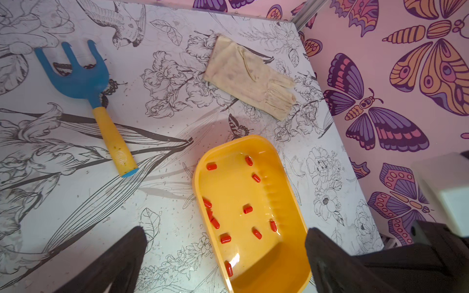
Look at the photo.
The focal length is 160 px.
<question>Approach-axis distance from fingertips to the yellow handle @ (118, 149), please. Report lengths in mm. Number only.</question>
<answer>143</answer>
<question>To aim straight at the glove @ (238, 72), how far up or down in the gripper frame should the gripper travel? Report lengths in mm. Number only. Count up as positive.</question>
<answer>53</answer>
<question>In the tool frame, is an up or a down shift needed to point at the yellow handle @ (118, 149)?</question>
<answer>down</answer>
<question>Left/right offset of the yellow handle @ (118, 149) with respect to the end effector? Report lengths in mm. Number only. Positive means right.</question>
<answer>-154</answer>
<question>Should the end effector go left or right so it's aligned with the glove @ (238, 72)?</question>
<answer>right</answer>
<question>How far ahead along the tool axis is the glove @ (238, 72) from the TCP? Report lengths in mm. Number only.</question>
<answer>361</answer>
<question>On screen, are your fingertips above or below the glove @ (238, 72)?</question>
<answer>below</answer>
